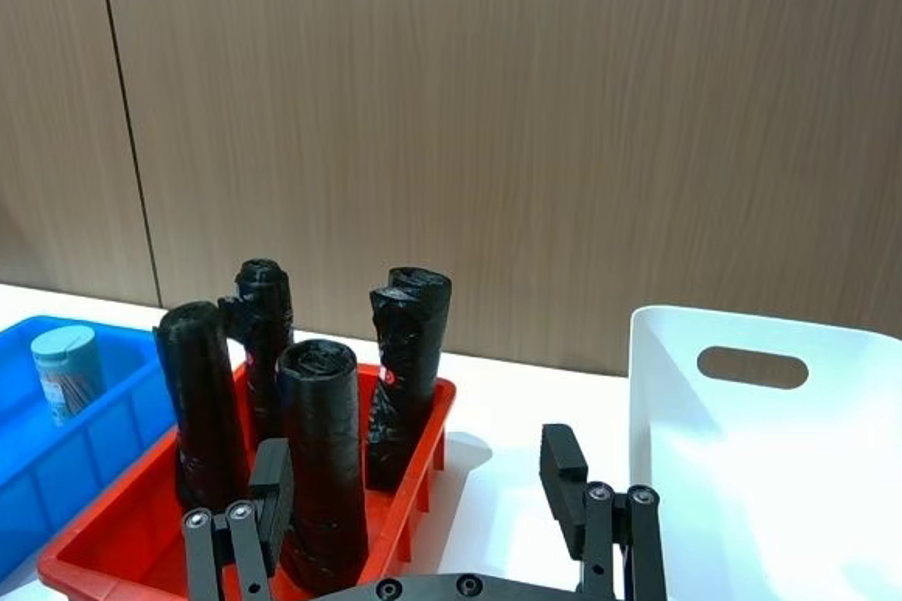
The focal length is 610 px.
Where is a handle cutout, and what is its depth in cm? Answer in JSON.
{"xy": [721, 362], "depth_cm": 57.3}
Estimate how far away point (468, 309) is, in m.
0.64
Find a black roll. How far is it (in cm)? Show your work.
Pixel: (213, 474)
Edges: (176, 411), (234, 402)
Apparent size = sqrt((234 - 176)^2 + (411 - 402)^2) = 59 px
Actual size ≈ 3.6 cm
Distance = focal length * actual size / apparent size = 610 * 3.6 / 59 = 37.2 cm
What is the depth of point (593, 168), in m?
0.55
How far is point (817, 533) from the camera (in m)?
0.42
